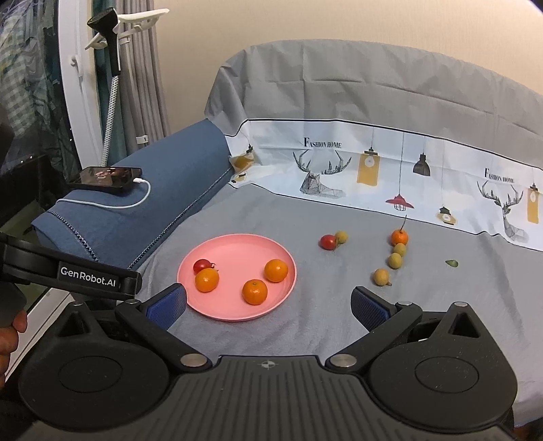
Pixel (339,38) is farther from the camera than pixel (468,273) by 25.5 cm.
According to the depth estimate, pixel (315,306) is 37.6 cm from the camera.
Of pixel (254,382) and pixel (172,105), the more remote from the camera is pixel (172,105).
